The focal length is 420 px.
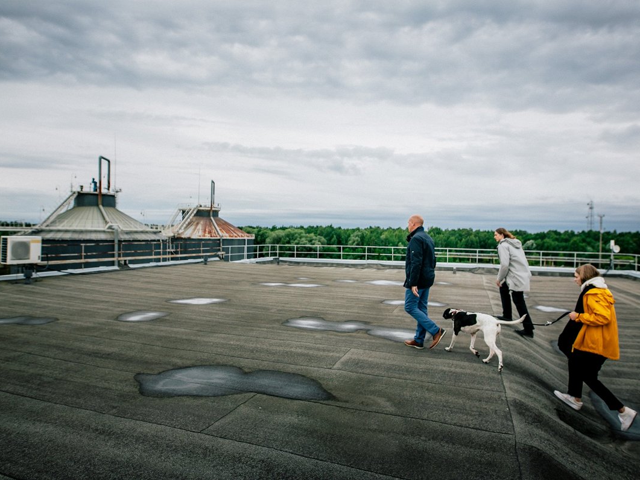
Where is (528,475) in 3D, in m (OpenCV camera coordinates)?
(1.44, 1.64, 2.90)

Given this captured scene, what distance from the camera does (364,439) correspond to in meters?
3.34

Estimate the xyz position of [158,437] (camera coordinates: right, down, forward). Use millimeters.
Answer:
(-1273, 1564, 3302)

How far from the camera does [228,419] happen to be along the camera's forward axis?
11.9ft

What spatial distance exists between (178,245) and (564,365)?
5652 centimetres

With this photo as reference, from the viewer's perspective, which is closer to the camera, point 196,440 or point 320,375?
point 196,440

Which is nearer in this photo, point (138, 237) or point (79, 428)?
point (79, 428)

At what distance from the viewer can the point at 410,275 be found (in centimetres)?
581

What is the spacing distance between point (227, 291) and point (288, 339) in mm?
5566

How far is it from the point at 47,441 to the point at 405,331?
5.29m

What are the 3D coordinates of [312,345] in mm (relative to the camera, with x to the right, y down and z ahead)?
(-113, 1534, 6038)

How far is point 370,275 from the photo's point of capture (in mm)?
18094

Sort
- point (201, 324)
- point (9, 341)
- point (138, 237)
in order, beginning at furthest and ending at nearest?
point (138, 237), point (201, 324), point (9, 341)

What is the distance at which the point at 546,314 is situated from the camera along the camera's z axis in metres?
10.1

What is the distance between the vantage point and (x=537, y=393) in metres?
4.64

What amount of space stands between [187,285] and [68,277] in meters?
4.28

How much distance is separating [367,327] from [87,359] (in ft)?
14.2

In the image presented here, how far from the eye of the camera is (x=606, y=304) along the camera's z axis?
4314 mm

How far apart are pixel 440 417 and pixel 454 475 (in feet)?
2.92

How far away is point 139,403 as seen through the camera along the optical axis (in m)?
3.93

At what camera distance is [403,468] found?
2935 millimetres

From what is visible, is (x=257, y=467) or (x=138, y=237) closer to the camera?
(x=257, y=467)

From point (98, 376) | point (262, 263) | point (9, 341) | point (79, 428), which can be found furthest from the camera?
point (262, 263)
